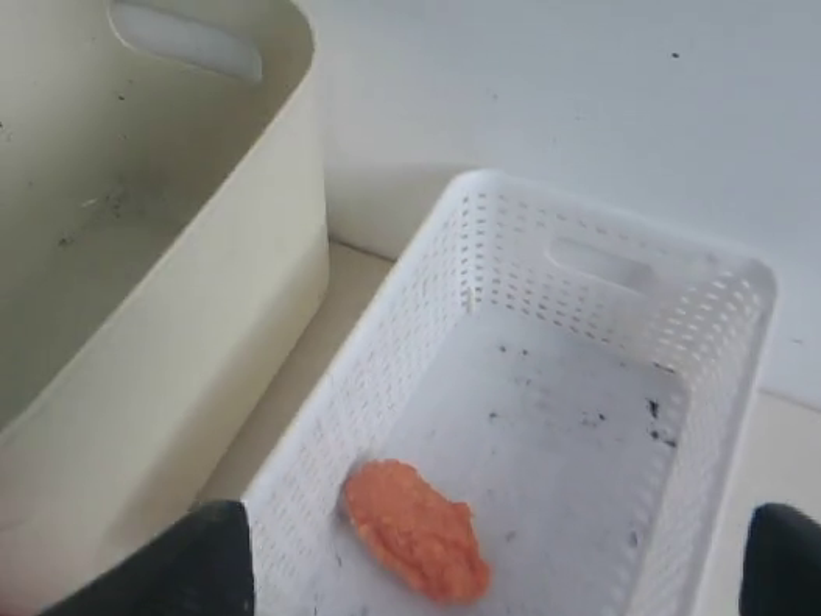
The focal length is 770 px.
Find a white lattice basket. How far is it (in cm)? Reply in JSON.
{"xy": [555, 351], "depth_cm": 38.7}
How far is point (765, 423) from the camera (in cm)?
37.9
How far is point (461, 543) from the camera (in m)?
0.312
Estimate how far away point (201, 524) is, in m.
0.105
